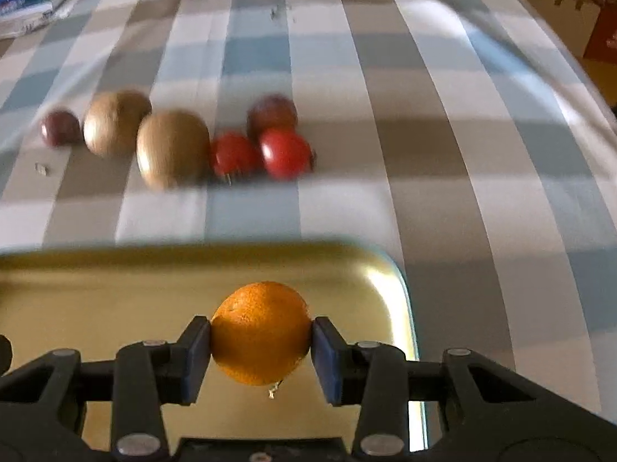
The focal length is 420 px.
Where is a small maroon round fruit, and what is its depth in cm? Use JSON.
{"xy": [287, 157], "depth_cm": 26.8}
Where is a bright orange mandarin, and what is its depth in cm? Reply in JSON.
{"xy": [259, 340], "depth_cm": 13.1}
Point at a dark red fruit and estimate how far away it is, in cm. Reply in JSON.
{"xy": [235, 157], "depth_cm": 27.1}
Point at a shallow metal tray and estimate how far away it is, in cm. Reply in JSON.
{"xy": [93, 302], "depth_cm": 24.7}
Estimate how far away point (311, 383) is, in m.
0.214
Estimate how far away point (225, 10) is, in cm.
42.5
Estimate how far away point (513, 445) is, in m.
0.050
